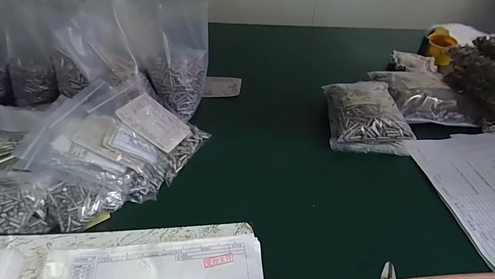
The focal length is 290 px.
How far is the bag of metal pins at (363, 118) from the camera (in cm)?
58.4
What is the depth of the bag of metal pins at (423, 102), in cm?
64.2
